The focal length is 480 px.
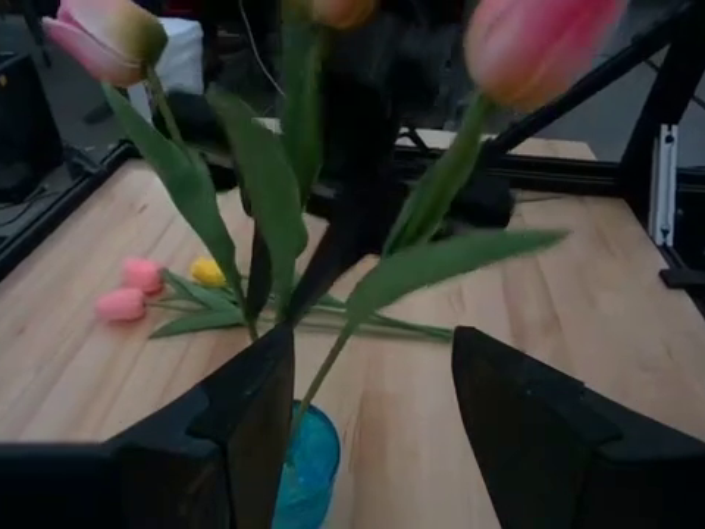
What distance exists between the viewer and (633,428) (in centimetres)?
6.4

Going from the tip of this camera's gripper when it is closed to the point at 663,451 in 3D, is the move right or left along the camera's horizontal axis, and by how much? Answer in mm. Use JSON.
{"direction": "right", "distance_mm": 31}

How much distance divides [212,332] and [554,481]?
409 millimetres

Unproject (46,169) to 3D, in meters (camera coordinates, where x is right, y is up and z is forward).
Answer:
(-1.515, 0.469, 2.286)

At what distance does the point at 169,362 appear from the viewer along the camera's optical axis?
41.4 centimetres

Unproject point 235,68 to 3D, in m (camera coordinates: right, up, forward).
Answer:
(-0.817, 1.367, 3.290)

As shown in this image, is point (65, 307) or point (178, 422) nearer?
point (178, 422)

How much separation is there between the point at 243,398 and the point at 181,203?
0.177m

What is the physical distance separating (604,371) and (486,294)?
13.0 cm

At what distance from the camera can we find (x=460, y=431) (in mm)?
375

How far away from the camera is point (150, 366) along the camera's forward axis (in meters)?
0.408

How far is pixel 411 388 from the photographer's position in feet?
1.329

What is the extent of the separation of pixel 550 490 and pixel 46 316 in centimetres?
50.0

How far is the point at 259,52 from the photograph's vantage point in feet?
9.649

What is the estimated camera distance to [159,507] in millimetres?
40

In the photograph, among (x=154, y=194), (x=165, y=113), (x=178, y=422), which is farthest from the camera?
(x=154, y=194)

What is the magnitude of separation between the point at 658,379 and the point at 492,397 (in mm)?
426

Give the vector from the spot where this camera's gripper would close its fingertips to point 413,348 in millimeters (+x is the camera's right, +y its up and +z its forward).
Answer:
(49, -58, 331)

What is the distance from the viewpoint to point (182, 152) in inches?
8.91

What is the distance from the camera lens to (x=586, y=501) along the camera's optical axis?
6.2 cm

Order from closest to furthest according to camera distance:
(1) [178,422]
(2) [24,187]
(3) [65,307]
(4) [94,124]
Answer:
1. (1) [178,422]
2. (3) [65,307]
3. (2) [24,187]
4. (4) [94,124]

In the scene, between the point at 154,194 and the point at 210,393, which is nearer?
the point at 210,393

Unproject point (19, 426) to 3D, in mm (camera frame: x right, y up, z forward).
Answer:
(-259, -126, 357)

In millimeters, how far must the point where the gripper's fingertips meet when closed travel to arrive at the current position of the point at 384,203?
142

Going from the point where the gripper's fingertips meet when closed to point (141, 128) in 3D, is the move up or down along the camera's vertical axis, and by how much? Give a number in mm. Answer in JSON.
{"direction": "up", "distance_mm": 82}

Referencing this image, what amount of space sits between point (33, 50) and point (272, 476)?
450.6 centimetres

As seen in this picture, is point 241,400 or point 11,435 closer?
point 241,400
